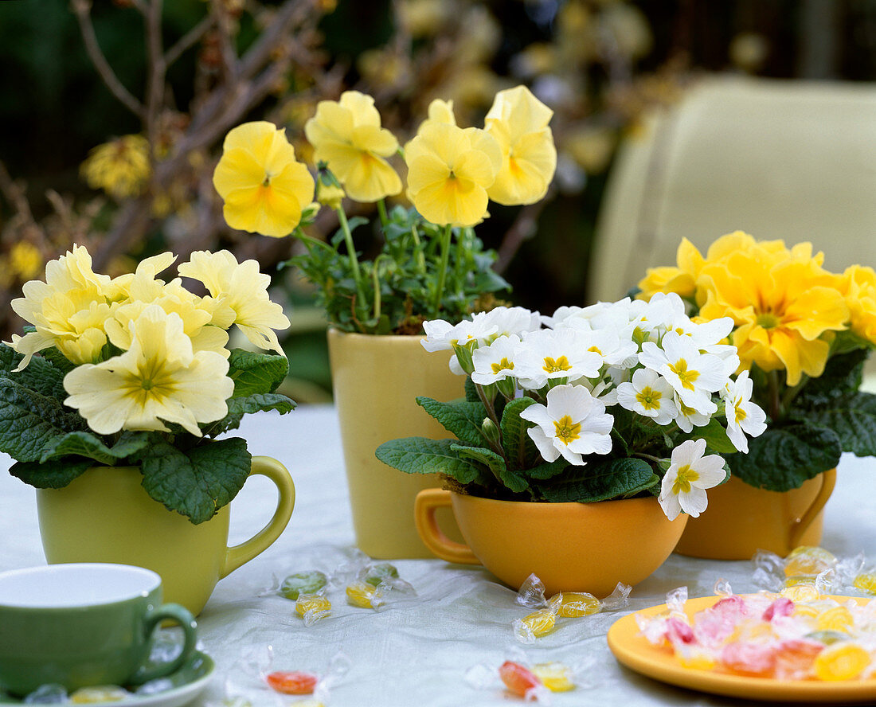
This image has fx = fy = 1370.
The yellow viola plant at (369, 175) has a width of eight inches.
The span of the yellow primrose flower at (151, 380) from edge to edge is three inches.
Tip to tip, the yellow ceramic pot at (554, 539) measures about six inches.
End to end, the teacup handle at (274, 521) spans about three inches.
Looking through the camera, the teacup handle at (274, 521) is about thirty-one inches away.
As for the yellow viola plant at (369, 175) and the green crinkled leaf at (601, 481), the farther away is the yellow viola plant.
